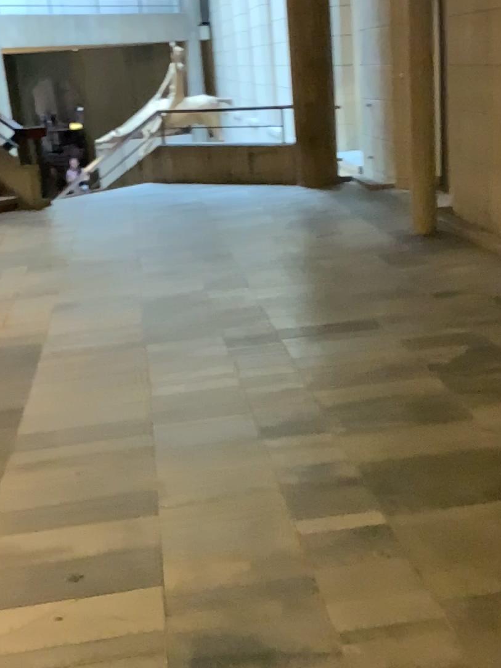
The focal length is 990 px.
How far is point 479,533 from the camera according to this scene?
123 inches

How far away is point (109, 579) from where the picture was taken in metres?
3.05

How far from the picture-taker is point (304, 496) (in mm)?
3499

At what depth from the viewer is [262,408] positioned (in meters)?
4.39

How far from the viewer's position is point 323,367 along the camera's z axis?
191 inches

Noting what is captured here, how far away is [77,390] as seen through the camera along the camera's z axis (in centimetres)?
488

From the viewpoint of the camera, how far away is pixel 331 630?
2662 mm

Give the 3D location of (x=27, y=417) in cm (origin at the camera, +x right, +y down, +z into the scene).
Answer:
(-103, 39, 459)

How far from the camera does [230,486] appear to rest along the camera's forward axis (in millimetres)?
3634

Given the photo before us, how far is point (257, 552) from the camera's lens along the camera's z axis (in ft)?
10.3
